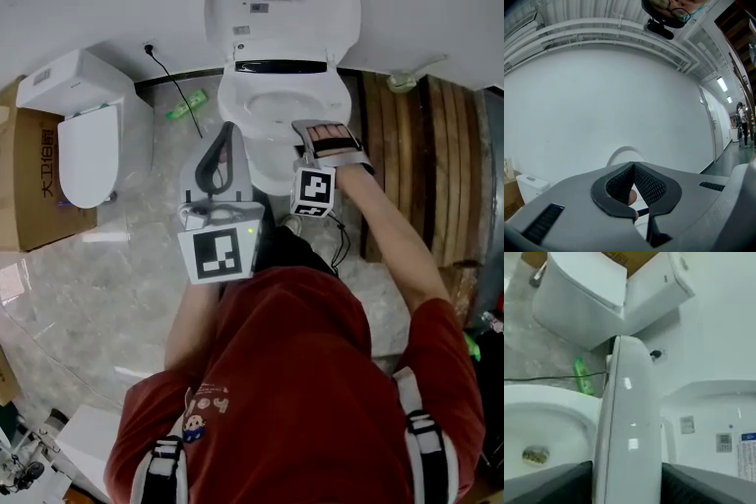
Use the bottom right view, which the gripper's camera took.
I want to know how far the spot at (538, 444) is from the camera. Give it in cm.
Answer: 61cm.
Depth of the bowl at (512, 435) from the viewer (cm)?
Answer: 52cm.
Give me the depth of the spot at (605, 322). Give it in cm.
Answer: 88cm.
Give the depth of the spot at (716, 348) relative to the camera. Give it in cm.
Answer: 66cm.
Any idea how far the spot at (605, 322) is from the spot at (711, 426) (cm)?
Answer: 68cm.
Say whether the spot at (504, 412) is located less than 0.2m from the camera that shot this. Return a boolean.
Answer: False
